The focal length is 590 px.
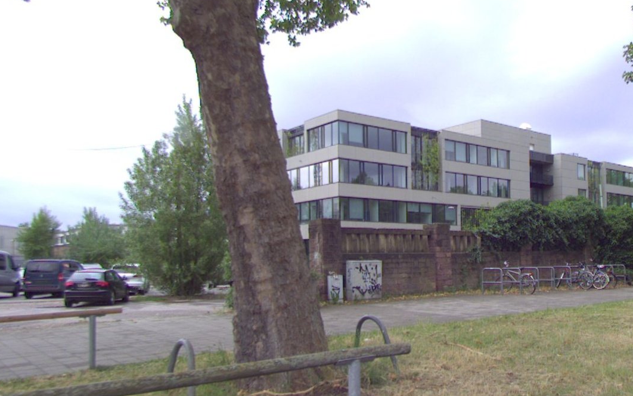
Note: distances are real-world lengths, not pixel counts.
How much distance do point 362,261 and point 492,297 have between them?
4205 mm

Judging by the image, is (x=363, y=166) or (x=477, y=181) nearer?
(x=363, y=166)

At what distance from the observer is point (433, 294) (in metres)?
19.3

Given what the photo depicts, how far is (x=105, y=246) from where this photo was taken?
57.9m

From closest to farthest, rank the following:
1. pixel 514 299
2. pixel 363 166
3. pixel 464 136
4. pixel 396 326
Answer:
pixel 396 326 → pixel 514 299 → pixel 363 166 → pixel 464 136

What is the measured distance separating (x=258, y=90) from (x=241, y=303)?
2.09 metres

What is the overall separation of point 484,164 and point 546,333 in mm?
65668

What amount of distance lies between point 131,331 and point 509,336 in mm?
7240

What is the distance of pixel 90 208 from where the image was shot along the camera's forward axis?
198 ft

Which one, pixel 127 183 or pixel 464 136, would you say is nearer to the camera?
pixel 127 183

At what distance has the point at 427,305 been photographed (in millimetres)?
15692

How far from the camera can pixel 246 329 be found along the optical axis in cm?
616

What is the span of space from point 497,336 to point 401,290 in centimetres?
990

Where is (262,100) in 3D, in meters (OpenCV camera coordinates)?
(-0.51, -0.93, 6.11)

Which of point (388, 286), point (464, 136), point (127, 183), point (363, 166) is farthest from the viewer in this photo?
point (464, 136)

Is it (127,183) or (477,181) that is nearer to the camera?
(127,183)

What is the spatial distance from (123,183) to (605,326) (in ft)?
75.3

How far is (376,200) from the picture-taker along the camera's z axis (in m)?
63.4

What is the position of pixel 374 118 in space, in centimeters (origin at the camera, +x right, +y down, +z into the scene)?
(631, -816, 6338)

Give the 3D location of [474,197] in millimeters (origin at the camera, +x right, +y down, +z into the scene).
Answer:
(19406, -74, 71036)

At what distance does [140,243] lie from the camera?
27752mm

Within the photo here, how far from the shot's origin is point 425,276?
19622 millimetres

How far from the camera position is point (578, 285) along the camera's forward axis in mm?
22140
